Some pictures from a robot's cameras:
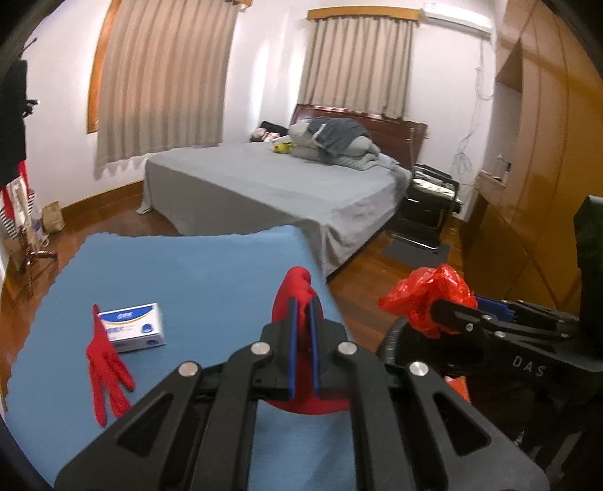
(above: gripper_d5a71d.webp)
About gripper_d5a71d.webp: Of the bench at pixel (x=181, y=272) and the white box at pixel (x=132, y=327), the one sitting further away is the bench.
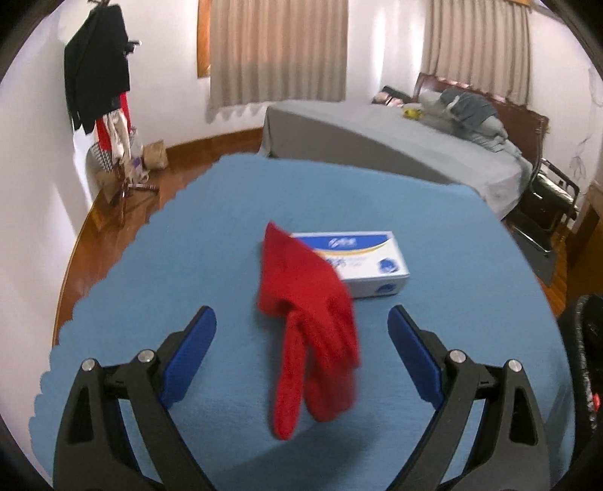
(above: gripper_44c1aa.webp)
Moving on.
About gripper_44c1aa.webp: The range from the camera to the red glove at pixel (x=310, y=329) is six inches.
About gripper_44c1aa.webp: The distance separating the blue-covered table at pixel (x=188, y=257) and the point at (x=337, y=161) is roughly forty-four inches.
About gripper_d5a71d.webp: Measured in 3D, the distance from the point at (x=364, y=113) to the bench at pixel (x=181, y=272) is one hundred nine inches.
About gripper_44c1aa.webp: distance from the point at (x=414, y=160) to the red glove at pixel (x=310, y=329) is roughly thirty-three inches
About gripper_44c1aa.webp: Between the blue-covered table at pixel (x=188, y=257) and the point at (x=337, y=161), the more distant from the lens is the point at (x=337, y=161).
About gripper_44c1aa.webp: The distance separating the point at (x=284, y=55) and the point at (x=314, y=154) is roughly fifty-six inches.
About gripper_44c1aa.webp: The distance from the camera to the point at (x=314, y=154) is fifty-four inches.
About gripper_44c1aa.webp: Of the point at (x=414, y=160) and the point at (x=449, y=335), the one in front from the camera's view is the point at (x=449, y=335).
